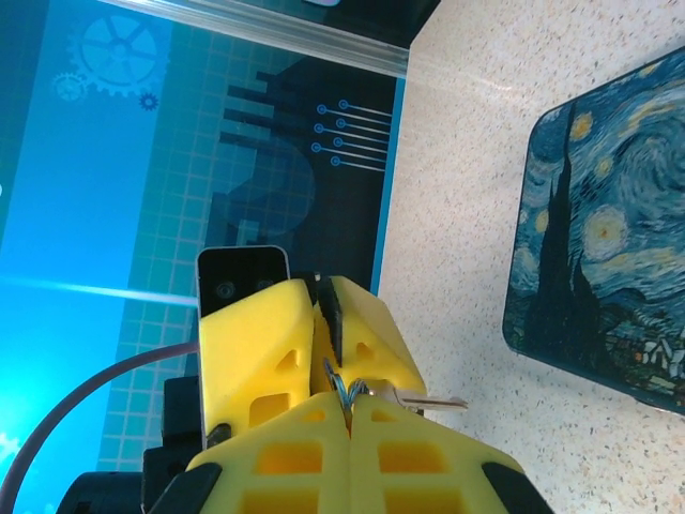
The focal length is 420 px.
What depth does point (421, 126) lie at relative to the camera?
619 millimetres

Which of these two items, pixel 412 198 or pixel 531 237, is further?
pixel 412 198

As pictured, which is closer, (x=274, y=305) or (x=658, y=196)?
(x=274, y=305)

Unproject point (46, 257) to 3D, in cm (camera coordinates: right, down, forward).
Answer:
(-46.8, -0.6, 65.2)

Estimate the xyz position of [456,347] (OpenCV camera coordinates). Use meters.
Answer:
(0.113, 0.087, 0.423)

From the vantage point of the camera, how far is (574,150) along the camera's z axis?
196 millimetres

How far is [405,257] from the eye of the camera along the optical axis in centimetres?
60.0

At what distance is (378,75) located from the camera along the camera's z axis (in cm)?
80.2

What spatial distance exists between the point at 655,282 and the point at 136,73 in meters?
0.788

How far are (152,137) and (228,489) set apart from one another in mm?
751

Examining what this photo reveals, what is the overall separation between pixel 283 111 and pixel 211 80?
0.435 feet

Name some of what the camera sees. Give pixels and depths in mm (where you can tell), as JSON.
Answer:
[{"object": "key", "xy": [434, 403]}, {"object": "desk", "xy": [471, 161], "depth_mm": 453}]

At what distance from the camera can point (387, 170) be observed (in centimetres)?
79.3

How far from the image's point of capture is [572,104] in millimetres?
202

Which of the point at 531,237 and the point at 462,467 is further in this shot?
the point at 531,237

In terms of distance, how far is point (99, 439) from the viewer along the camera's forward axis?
0.657 m

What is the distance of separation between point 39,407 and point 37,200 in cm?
32.2

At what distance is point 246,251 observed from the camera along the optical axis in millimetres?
204
